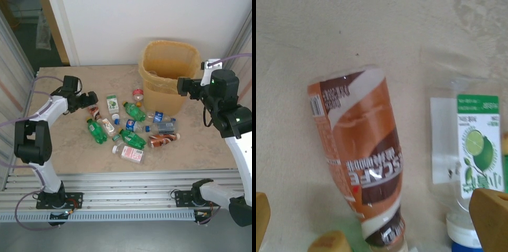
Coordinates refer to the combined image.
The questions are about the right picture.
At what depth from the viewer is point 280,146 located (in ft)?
0.531

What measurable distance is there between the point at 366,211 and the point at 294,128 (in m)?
0.088

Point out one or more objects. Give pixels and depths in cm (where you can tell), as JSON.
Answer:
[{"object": "brown-labelled bottle", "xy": [363, 168], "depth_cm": 13.3}, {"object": "clear lime-labelled bottle", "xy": [473, 152]}]

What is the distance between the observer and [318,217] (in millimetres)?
173

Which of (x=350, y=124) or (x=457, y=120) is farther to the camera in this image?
(x=457, y=120)

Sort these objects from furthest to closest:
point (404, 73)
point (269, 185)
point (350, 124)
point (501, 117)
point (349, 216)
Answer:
point (501, 117), point (404, 73), point (349, 216), point (269, 185), point (350, 124)

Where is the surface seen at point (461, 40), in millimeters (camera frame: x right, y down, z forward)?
(92, -100, 245)

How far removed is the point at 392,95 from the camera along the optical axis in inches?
8.10

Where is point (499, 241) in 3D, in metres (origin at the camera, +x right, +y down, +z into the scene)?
(0.043, 0.042, 0.078)

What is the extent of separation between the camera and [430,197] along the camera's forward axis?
22.1cm

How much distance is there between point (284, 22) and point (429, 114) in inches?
6.43

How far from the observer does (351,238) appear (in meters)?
0.184

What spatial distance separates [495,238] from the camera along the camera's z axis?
80 mm

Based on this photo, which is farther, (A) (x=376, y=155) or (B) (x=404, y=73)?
(B) (x=404, y=73)

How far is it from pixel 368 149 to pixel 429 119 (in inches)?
4.40

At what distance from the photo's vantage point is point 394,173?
0.470 feet

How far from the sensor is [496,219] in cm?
7.9

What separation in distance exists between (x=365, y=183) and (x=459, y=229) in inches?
4.75
